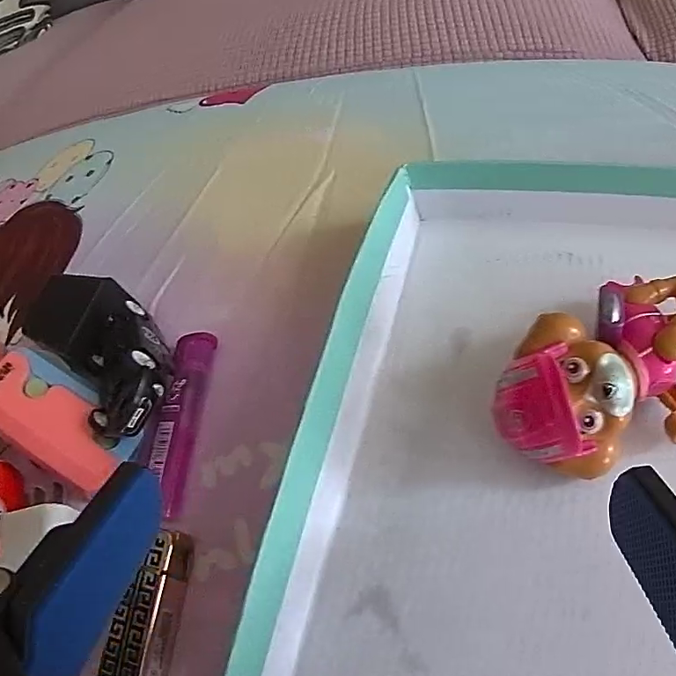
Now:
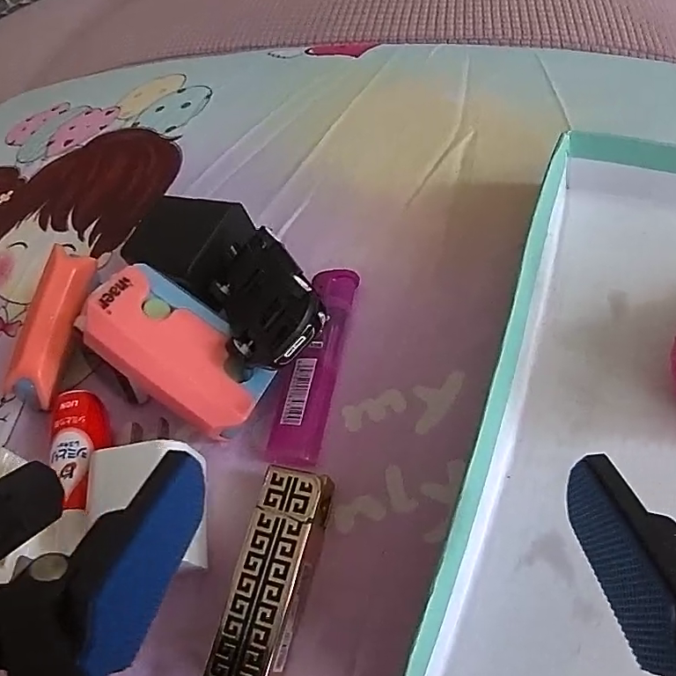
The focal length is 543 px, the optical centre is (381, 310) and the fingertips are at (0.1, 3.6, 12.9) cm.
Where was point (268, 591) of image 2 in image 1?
[133, 634]
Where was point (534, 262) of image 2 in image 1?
[358, 310]
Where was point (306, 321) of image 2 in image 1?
[140, 394]
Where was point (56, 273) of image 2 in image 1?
out of view
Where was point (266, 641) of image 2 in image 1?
out of view
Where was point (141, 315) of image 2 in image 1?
[22, 395]
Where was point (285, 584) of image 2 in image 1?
[145, 628]
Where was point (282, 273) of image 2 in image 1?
[130, 347]
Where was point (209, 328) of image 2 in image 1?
[81, 401]
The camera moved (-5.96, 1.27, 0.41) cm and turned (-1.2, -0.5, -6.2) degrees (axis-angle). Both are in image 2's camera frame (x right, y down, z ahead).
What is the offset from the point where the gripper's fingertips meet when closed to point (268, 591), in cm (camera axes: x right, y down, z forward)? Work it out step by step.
Match in image 1: (133, 634)
Lens distortion: too large to triangulate
Estimated depth ≈ 14.4 cm
Right of the camera ≈ -3.3 cm
Down from the camera ≈ 8.4 cm
Offset = (right, down, depth) − fingertips = (-3.3, 8.4, 14.4) − (0.1, 3.6, 12.9) = (-3.4, 4.8, 1.5) cm
Would the fingertips close on that exact spot? no
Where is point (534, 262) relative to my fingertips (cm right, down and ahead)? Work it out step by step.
Match in image 1: (358, 310)
Lens distortion: small
Without the rotation = (358, 310) rotated by (1.2, 0.5, 6.2) degrees = (363, 296)
Shift in x = 363 − 534 = -171 px
Pixels from centre = 363 − 381 = -18 px
Depth = (focal length × move right − pixels from centre × move ahead) ÷ shift = (543 × (-5.96) − (-18) × 0.41) ÷ (-171) = (-3236.28 − (-7.38)) ÷ (-171) = -3228.9 ÷ (-171) = 18.9 cm
Right of the camera ≈ 5.5 cm
Down from the camera ≈ -1.7 cm
Offset = (right, down, depth) − fingertips = (5.5, -1.7, 18.9) − (0.1, 3.6, 12.9) = (5.4, -5.3, 6.0) cm
Would the fingertips close on that exact spot? no
